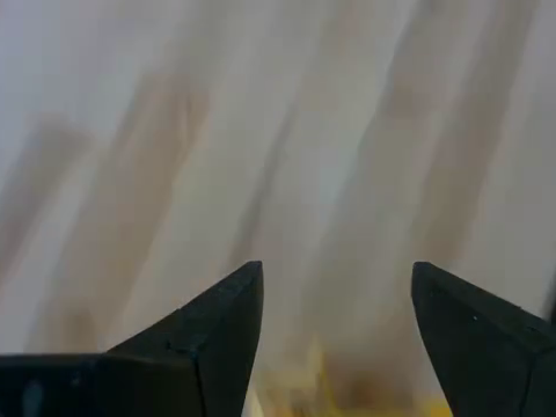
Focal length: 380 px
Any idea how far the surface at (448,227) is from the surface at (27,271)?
23.7 centimetres.
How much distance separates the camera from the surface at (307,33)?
21.9 centimetres.
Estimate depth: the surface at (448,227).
21.0 centimetres.
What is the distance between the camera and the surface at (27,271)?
21.4 centimetres.
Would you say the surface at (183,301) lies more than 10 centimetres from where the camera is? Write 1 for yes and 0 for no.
1
